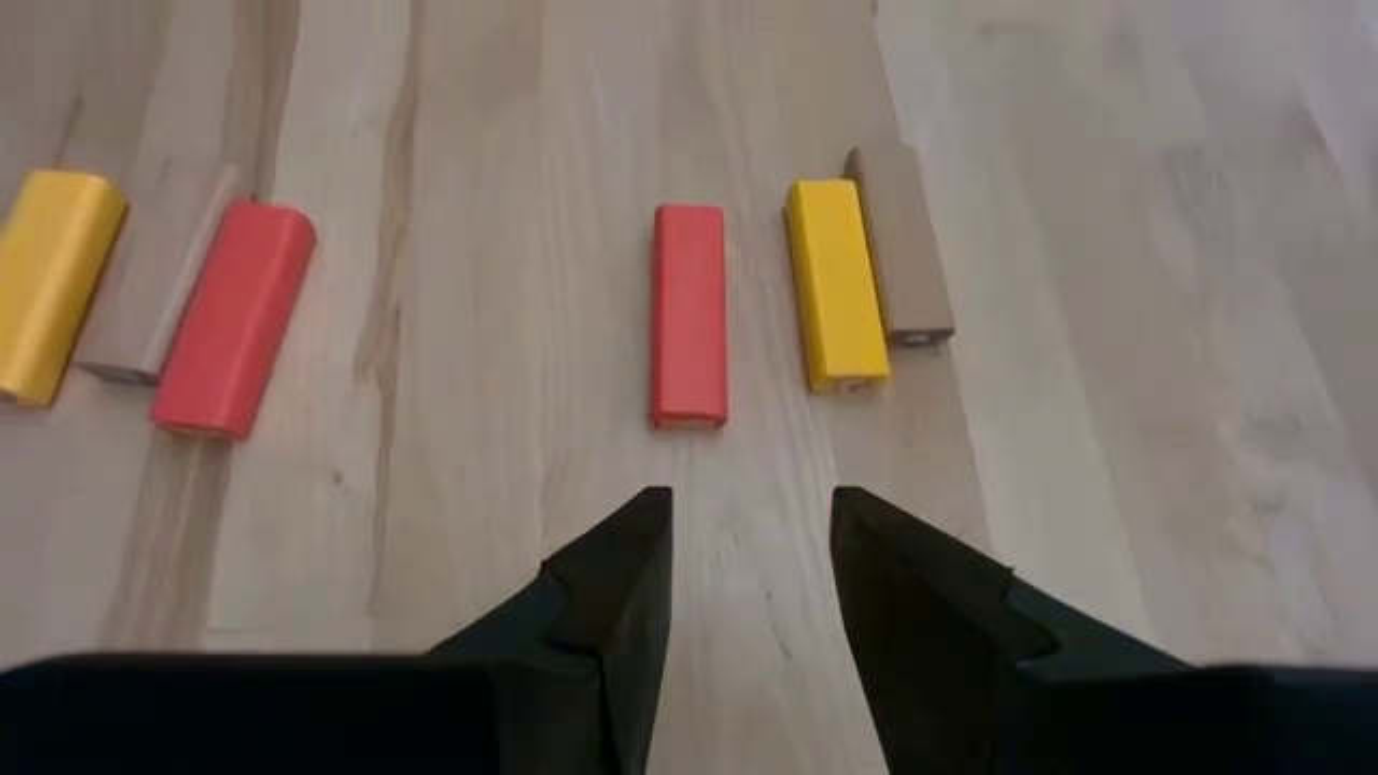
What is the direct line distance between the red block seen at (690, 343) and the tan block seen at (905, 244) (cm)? 8.5
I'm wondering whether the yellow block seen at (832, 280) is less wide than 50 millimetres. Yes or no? yes
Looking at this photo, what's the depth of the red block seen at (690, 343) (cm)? 22.1
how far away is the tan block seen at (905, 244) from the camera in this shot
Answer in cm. 24.1
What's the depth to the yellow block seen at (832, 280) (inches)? 9.2
